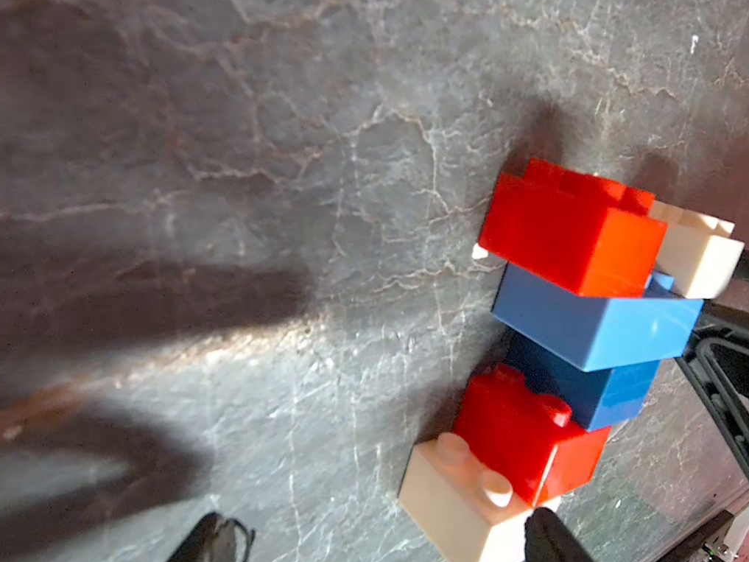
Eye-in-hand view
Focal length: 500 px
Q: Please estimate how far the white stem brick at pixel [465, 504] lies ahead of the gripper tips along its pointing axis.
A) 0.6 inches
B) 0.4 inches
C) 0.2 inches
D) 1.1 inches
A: D
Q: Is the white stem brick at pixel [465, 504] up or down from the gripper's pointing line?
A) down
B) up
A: A
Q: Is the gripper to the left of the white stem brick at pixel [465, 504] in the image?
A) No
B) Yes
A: B
